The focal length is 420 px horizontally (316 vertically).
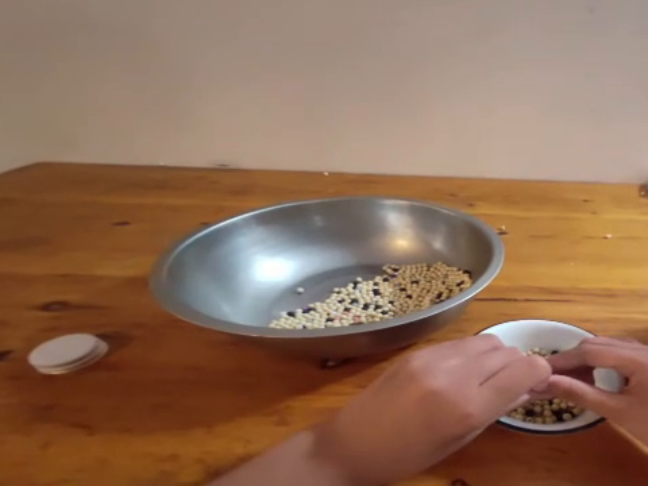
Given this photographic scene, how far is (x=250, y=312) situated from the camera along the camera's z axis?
1.274 feet

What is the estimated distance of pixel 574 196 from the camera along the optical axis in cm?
57.0

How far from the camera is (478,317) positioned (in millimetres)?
348

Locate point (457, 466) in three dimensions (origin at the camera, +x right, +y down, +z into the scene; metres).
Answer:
(0.072, 0.178, 0.228)

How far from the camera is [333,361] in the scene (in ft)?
1.107

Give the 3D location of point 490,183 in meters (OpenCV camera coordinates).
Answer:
(0.249, -0.131, 0.646)

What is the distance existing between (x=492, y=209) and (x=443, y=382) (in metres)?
0.444

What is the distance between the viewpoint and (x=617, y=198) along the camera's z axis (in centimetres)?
54.5

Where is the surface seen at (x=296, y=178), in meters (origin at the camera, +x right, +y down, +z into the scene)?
(-0.032, -0.127, 0.730)

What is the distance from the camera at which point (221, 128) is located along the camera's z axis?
0.796m

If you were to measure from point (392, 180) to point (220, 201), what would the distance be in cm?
23.4

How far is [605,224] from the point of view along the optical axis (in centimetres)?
47.2

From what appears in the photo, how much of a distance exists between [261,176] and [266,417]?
53.0 cm

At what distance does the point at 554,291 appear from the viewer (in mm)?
362

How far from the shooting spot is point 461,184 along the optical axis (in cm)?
65.3
